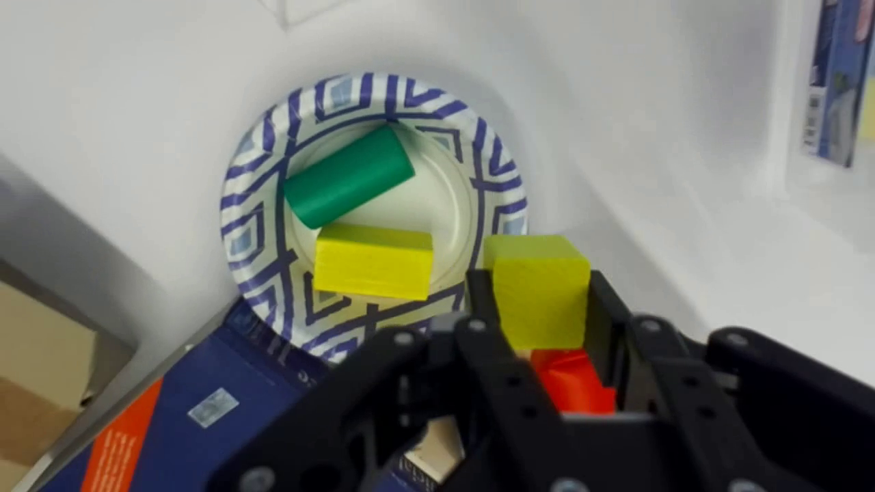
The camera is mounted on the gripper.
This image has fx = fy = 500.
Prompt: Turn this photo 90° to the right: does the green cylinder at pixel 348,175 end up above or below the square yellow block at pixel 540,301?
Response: Above

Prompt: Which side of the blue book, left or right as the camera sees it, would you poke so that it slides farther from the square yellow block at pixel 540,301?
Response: Right

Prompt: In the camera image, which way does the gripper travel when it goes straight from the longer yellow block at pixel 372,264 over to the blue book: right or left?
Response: Left

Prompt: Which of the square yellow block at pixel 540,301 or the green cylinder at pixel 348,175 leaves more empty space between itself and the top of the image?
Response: The square yellow block

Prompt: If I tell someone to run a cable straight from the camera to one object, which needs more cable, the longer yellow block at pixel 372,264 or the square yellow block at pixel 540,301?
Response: The longer yellow block

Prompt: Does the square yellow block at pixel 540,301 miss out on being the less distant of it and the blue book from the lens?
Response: No

